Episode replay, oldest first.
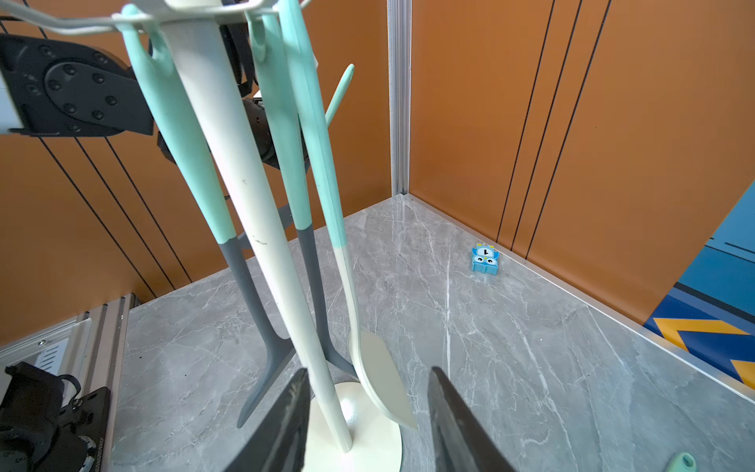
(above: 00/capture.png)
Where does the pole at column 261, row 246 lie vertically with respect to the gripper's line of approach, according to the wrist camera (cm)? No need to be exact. Up by 2 cm.
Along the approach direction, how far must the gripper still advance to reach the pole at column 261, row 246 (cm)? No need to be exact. 6 cm.
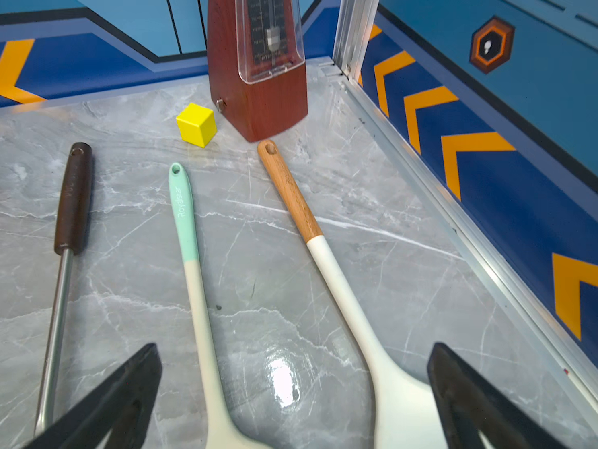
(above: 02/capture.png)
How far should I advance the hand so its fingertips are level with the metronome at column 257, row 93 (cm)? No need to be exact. 24 cm.
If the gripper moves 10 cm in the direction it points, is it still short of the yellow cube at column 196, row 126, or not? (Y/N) Y.
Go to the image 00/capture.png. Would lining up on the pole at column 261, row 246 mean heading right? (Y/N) N.
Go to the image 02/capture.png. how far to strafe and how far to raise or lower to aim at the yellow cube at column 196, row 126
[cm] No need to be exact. Left by 11 cm / up by 3 cm.
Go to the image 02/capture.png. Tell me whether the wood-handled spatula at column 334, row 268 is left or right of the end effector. Right.
